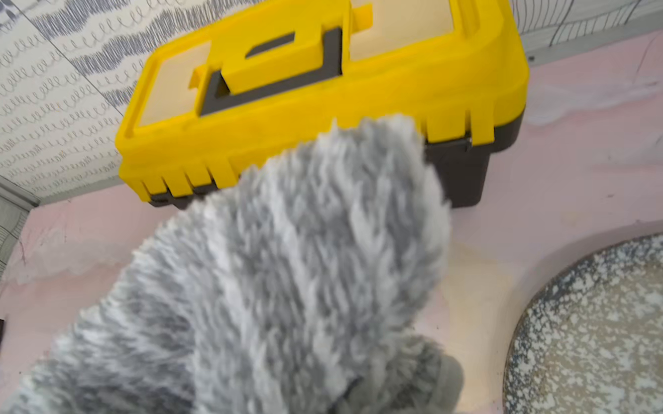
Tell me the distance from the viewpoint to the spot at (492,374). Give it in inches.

11.6

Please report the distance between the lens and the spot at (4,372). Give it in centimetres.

42.5

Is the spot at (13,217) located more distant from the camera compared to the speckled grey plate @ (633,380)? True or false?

true

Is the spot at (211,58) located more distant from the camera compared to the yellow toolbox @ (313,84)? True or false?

true

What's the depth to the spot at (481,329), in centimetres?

31.3

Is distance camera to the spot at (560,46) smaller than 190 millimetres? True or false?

false

